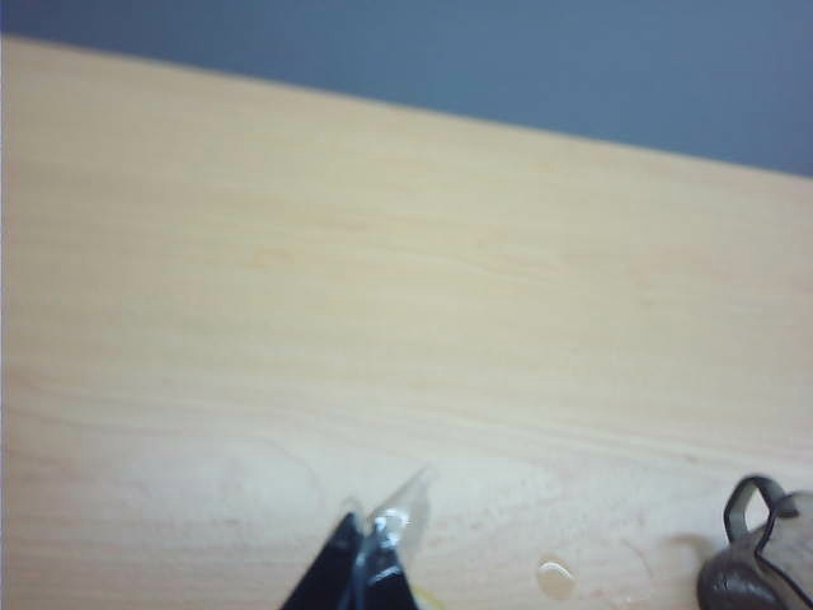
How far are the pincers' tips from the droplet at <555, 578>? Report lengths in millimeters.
198
